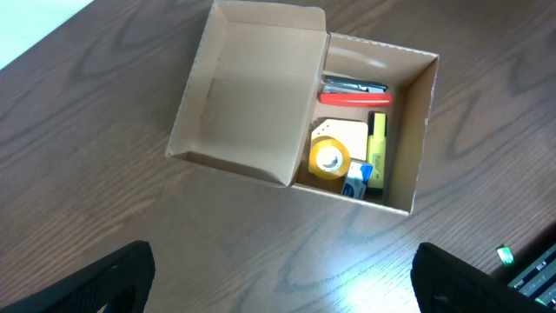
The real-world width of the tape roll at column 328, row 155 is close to 5.6 centimeters.
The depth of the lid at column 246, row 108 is 33.1 centimeters.
